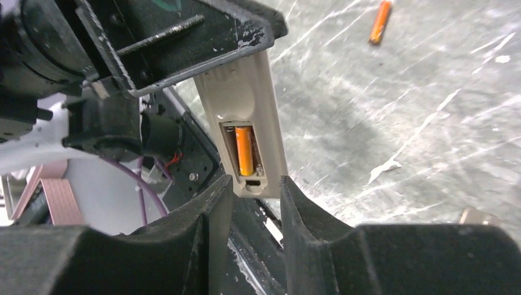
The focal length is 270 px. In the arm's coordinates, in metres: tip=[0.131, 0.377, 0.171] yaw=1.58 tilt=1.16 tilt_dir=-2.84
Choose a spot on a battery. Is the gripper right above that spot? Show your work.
Battery: pixel (243, 131)
Going straight down, the gripper lands at: (344, 189)
Gap right in the image ≈ -0.020 m
Gap up in the image ≈ 0.033 m
Image right, in the arm's axes = (cos(yaw), sin(yaw)) = (cos(1.58), sin(1.58)) = (-0.009, 1.000)
Image up, in the arm's axes = (-sin(yaw), cos(yaw)) = (-1.000, -0.009)
Move = gap right × image right + gap up × image up = -0.020 × (-0.009, 1.000) + 0.033 × (-1.000, -0.009) = (-0.033, -0.020) m
Goal = tip + move = (0.131, 0.377) + (-0.033, -0.020) = (0.098, 0.357) m
Length of the move = √((-0.033)² + (-0.020)²) = 0.039 m
Lined up (within 0.02 m)? 0.039 ≥ 0.02, so no
